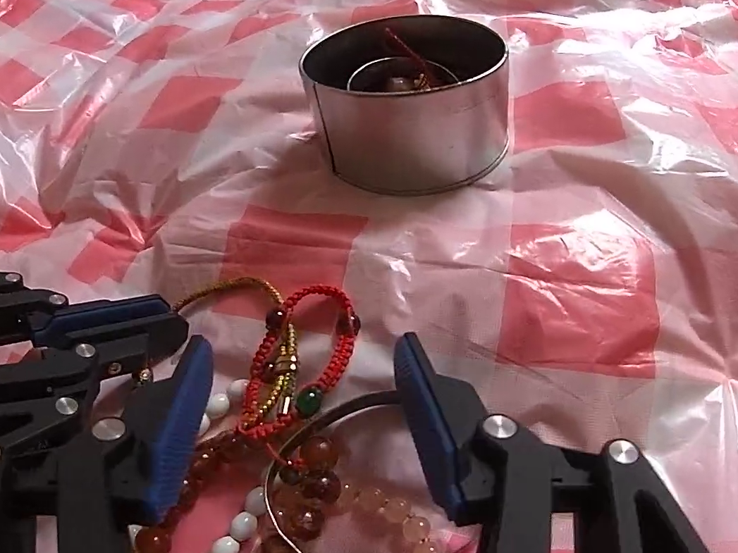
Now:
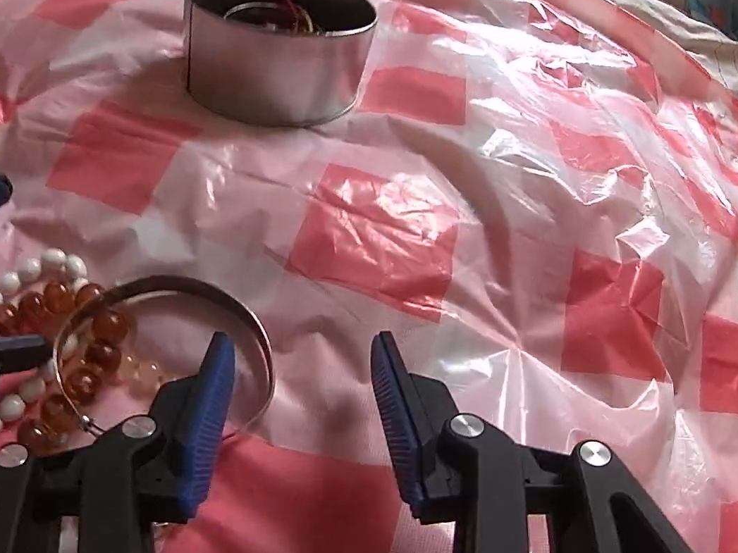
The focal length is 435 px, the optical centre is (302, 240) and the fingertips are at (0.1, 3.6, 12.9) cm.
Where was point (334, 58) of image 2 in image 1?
[481, 103]
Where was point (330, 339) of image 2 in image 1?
[556, 428]
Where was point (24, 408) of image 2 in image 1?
[238, 548]
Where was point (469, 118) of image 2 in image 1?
[628, 130]
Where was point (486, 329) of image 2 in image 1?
[697, 368]
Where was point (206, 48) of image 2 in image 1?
[342, 124]
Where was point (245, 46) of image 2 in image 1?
[384, 114]
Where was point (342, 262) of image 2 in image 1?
[553, 340]
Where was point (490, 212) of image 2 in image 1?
[678, 234]
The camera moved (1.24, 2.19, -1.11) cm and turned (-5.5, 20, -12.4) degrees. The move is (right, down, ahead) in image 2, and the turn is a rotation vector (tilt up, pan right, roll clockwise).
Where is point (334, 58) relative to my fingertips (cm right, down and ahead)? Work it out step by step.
In image 1: (481, 103)
Lens distortion: too large to triangulate
Depth ~ 18.3 cm
Right of the camera ~ 1.4 cm
Down from the camera ~ -8.2 cm
Offset = (right, down, depth) - fingertips = (1.4, -8.2, 18.3) - (0.1, 3.6, 12.9) = (1.3, -11.8, 5.4) cm
Between the fingers? no
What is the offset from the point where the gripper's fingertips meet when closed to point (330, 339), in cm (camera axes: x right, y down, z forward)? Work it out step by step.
In image 1: (556, 428)
Lens distortion: too large to triangulate
Depth ~ 13.4 cm
Right of the camera = (x - centre x) * depth / focal length = (330 - 302) * 13.4 / 435 = 0.9 cm
Down from the camera = (y - centre y) * depth / focal length = (339 - 240) * 13.4 / 435 = 3.0 cm
Offset = (right, down, depth) - fingertips = (0.9, 3.0, 13.4) - (0.1, 3.6, 12.9) = (0.8, -0.6, 0.5) cm
Between the fingers? maybe
